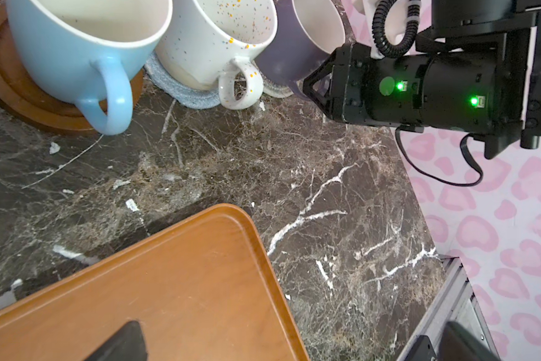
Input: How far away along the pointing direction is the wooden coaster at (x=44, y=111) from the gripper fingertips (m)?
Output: 0.160 m
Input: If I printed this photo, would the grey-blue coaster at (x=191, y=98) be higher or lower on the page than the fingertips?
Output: higher
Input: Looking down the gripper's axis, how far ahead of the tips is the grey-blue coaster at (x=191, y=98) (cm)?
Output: 25.1 cm
